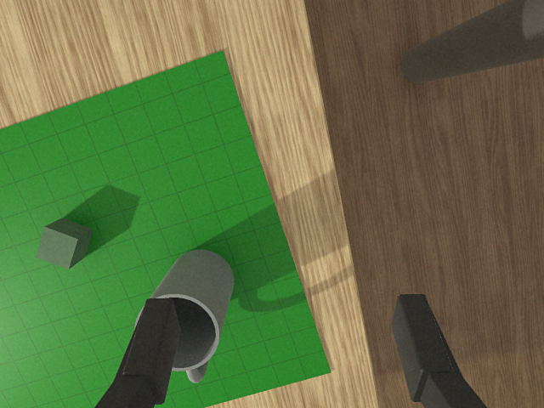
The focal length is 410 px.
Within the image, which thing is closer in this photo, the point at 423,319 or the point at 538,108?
the point at 423,319

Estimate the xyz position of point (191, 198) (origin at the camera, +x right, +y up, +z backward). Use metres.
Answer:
(-0.083, 0.006, -0.427)

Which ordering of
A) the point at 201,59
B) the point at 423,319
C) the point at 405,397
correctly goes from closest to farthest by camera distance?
1. the point at 423,319
2. the point at 201,59
3. the point at 405,397

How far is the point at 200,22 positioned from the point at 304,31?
10.0cm

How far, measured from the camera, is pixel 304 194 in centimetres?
42.6

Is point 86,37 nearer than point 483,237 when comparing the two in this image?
Yes

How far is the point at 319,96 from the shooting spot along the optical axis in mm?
405

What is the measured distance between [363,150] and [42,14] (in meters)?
0.818

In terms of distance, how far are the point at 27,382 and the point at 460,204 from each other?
1.020 metres

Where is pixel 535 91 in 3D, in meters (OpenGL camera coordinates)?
(0.658, 0.282, -1.030)

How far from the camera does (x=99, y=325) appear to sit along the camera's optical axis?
46.1 cm

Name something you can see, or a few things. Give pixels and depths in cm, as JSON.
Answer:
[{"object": "mug", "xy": [206, 289], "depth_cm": 35.7}, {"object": "block", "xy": [64, 243], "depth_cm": 40.5}]

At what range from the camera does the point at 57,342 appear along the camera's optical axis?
467 mm

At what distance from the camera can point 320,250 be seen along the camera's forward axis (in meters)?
0.439

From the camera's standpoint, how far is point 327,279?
44.6cm

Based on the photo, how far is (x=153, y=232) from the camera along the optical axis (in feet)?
1.431

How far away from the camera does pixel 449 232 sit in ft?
3.656

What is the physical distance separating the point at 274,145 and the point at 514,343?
1131 millimetres
